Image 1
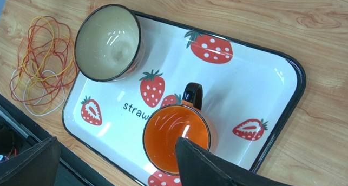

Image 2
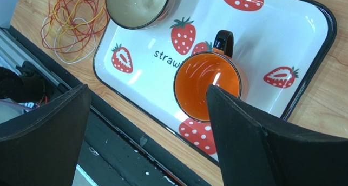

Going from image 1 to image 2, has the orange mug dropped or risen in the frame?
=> risen
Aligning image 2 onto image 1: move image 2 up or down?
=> down
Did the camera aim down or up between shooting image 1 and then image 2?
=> down
